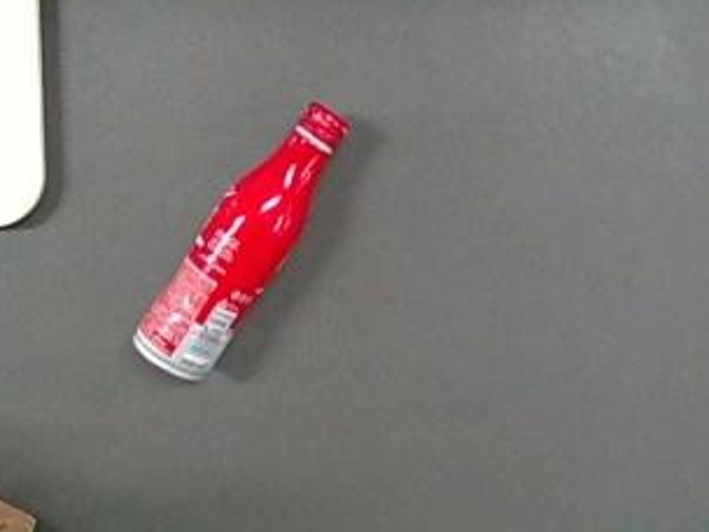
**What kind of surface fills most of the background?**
A plain grey surface

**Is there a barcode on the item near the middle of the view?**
Yes, a barcode is visible near its base.

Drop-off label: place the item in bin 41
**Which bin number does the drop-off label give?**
Bin 41

**I'd like the distance from the camera to the coke bottle near [236, 246].**
Relative to the camera, the coke bottle near [236, 246] sits at a depth of 0.543 meters.

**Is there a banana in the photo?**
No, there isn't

**0.34 meters: is the spot at [570, 346] farther than that from the camera?**
Yes

